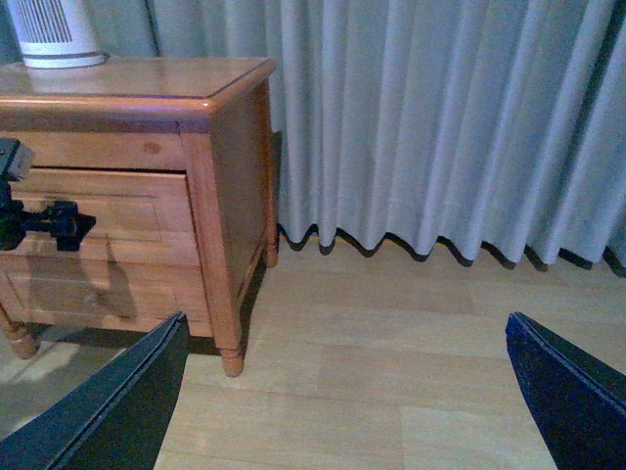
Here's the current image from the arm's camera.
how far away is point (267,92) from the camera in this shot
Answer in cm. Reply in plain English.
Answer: Approximately 79.4 cm.
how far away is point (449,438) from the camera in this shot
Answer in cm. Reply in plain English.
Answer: Approximately 63.4 cm.
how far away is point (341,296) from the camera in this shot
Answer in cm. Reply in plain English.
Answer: Approximately 94.2 cm.
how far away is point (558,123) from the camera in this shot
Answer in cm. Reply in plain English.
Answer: Approximately 84.9 cm.
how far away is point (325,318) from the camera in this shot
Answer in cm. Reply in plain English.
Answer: Approximately 87.7 cm.
